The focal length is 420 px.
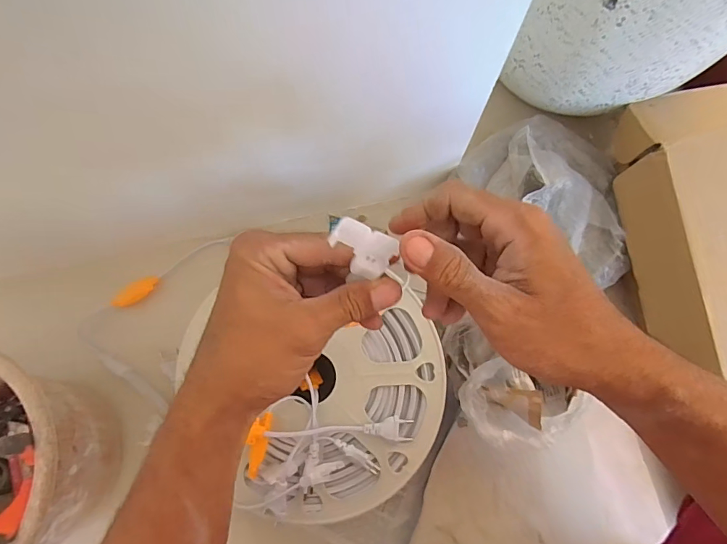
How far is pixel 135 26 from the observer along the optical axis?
631mm

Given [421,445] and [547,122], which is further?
[547,122]

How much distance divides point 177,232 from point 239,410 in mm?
580

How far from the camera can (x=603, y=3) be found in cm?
39.4

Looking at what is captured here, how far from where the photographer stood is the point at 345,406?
0.469 metres

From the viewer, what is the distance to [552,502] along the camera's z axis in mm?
541

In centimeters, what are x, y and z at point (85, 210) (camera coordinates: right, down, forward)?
(-43.4, -9.6, 66.0)

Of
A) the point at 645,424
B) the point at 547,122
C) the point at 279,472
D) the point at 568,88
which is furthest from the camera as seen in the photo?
the point at 547,122

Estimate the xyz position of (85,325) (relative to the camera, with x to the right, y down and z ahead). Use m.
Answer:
(-0.384, 0.074, 0.583)

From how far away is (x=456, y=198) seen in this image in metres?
0.246

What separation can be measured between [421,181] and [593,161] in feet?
0.755

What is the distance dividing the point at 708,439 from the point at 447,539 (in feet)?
1.391

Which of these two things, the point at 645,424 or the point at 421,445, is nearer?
the point at 645,424

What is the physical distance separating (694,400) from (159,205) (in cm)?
75.0

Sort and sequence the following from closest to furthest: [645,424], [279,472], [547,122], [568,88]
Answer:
[645,424] < [279,472] < [568,88] < [547,122]

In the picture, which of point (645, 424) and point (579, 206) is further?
point (579, 206)

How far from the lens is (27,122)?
1.940 ft

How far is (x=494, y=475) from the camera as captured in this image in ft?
1.786

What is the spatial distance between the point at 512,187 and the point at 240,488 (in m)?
0.490

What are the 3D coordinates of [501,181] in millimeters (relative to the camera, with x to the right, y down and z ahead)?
(186, -122, 570)

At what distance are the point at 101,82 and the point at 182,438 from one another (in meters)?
0.635

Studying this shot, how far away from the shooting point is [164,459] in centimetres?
21.8

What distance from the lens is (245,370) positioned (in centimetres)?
23.0
